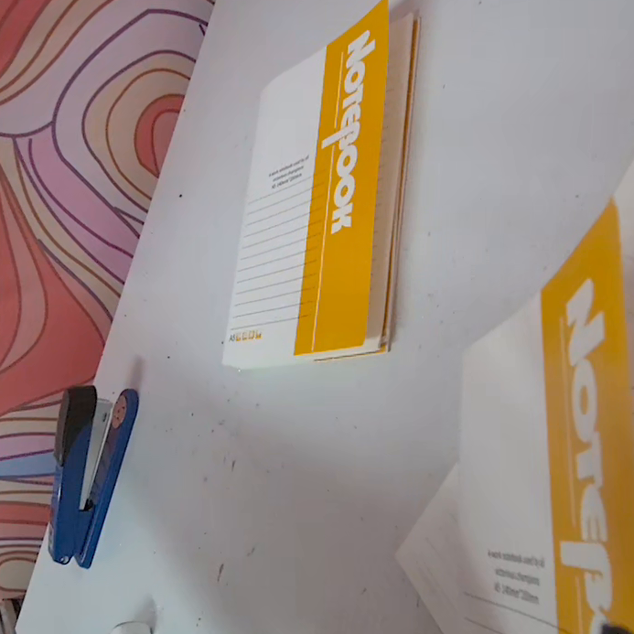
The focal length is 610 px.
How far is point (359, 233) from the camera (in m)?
0.351
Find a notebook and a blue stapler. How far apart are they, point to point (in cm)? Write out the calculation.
Notebook: pixel (309, 309), depth ≈ 37.4 cm
Blue stapler: pixel (90, 424), depth ≈ 54.1 cm
Gap in the image plane ≈ 21.2 cm
Depth gap = 54.1 - 37.4 = 16.7 cm
Distance = sqrt(gap in the image plane^2 + depth gap^2) = sqrt(21.2^2 + 16.7^2) = 27.0 cm
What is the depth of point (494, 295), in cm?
28.9
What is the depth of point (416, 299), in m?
0.329
